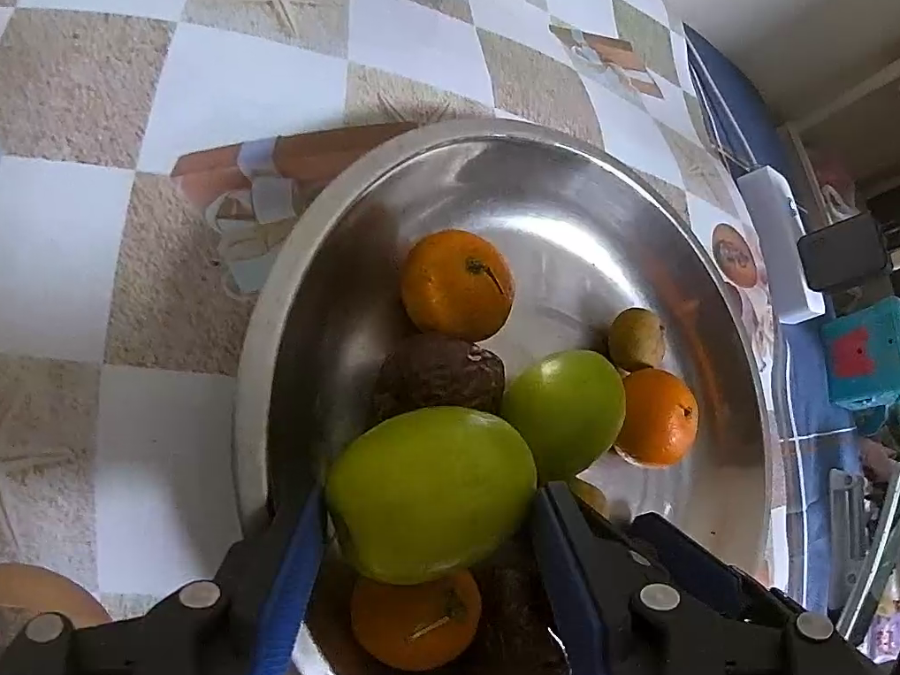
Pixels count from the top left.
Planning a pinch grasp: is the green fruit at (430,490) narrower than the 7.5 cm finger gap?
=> Yes
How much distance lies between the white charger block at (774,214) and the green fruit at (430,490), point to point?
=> The real-world distance between the white charger block at (774,214) and the green fruit at (430,490) is approximately 34.7 cm.
